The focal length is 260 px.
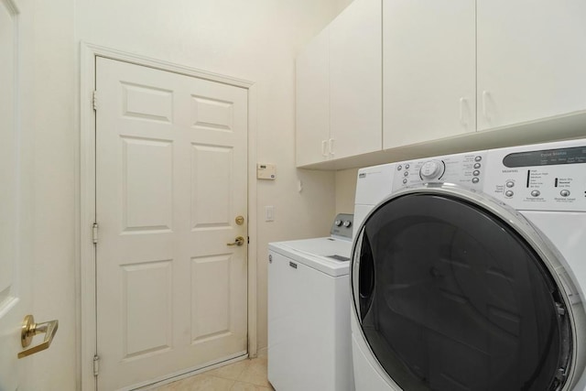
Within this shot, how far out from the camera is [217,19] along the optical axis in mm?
1810

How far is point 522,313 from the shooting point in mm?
564

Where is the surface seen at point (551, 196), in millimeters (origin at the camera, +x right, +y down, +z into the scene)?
(546, 2, 553)

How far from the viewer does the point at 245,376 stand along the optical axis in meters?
1.71

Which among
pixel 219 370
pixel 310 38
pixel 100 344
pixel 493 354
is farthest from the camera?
pixel 310 38

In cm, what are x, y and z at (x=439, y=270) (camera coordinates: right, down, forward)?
(39, 20, 70)

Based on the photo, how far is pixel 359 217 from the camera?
984 millimetres

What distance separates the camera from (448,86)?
1.08 meters

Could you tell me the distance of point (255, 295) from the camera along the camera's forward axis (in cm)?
192

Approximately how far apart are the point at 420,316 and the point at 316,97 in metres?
1.52

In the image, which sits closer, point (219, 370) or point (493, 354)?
point (493, 354)

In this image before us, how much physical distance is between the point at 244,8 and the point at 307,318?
2088 millimetres

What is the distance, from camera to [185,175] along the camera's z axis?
170 cm

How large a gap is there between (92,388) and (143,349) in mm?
284

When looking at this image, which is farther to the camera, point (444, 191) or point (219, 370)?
point (219, 370)

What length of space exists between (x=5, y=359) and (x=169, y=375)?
1.45 metres

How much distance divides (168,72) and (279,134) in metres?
0.84

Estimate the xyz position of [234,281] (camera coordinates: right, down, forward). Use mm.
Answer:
(-414, 613, 1868)

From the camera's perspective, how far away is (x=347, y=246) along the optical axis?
1.52 m

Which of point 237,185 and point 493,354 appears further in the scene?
point 237,185

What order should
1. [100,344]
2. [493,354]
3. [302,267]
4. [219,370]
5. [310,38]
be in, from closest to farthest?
[493,354] → [302,267] → [100,344] → [219,370] → [310,38]

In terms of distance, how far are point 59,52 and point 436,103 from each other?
190 cm

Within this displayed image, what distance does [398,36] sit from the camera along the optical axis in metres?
1.27
